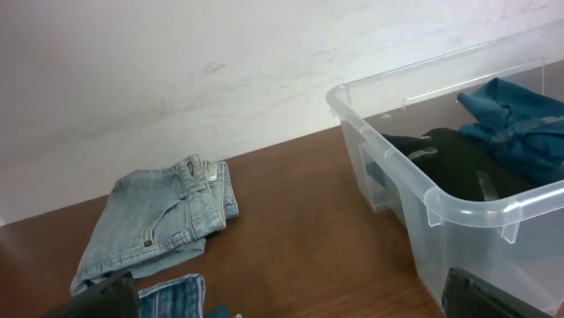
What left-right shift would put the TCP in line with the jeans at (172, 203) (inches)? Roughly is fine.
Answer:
7 inches left
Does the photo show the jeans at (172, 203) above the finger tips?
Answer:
yes
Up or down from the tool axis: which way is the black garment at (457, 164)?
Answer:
down
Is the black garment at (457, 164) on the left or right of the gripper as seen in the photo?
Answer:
right
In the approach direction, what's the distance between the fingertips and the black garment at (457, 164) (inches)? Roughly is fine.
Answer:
8 inches
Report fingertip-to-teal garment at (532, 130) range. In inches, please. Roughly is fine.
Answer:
13 inches
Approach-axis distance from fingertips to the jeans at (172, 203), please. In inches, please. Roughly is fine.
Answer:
13 inches
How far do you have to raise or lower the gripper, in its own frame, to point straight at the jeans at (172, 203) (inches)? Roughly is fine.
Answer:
7 inches down
